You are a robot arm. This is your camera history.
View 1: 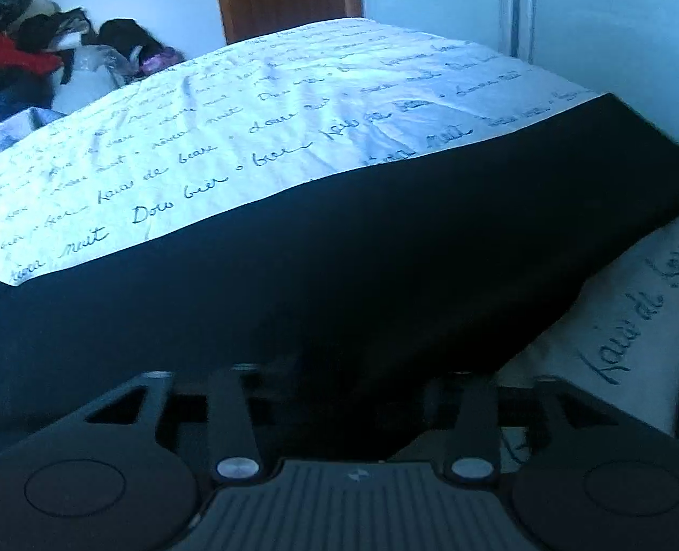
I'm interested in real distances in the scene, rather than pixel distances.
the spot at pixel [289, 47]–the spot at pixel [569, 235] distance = 56.4 cm
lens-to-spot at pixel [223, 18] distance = 213.1 cm
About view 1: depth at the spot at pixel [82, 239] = 26.6 cm
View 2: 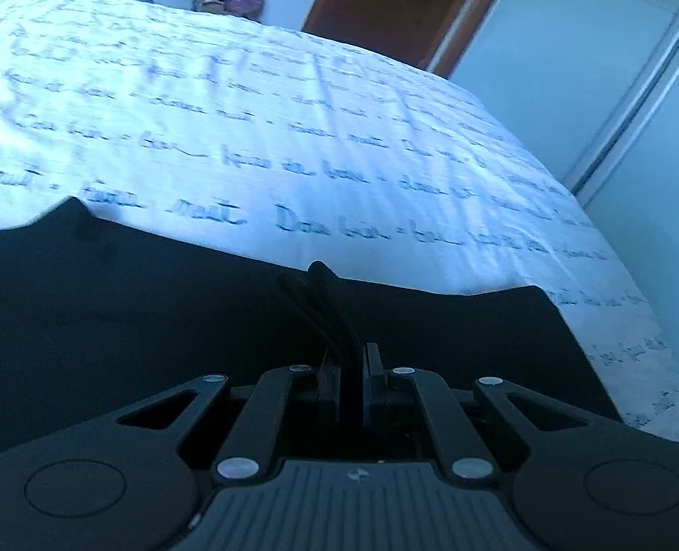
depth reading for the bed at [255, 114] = 33.8 cm
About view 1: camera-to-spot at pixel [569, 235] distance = 17.7 cm
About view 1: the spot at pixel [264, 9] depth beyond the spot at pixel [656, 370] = 200.9 cm
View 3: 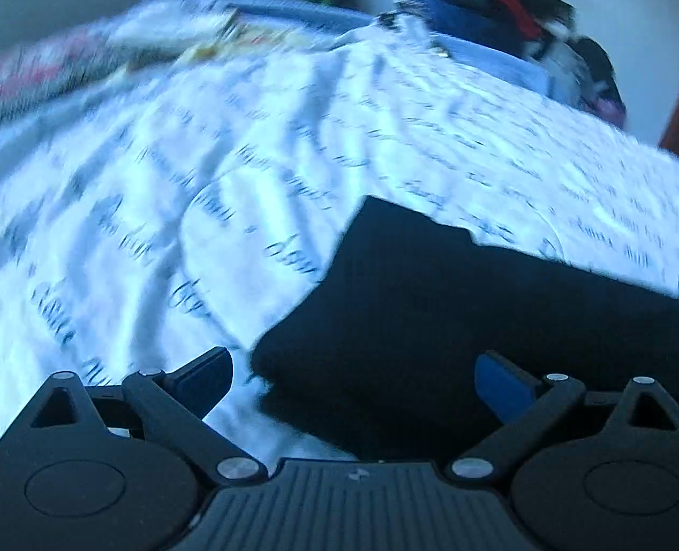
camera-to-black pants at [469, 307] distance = 22.3 cm
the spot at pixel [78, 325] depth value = 17.5 cm
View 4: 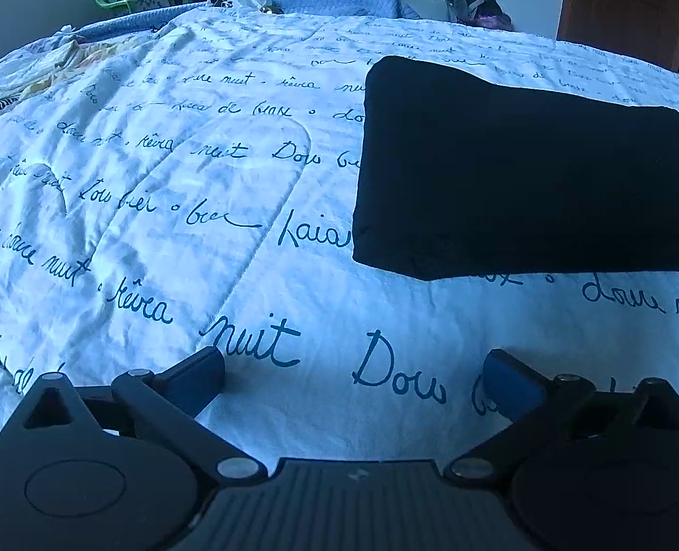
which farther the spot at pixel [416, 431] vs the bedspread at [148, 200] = the bedspread at [148, 200]
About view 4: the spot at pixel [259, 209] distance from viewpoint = 21.8 cm
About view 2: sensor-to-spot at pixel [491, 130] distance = 59.8 cm
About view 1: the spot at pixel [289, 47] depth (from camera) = 57.1 cm
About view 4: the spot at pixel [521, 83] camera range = 36.7 cm
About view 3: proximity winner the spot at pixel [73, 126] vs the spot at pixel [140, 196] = the spot at pixel [140, 196]
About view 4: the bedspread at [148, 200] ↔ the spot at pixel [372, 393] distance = 18.6 cm
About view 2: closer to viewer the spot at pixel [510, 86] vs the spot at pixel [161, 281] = the spot at pixel [161, 281]
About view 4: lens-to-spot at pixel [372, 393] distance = 14.2 cm
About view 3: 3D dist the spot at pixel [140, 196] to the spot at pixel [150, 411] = 23.3 cm
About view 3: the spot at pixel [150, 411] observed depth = 7.5 cm
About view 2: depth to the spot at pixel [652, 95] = 64.0 cm
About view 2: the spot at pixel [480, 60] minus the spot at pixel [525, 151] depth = 68.8 cm
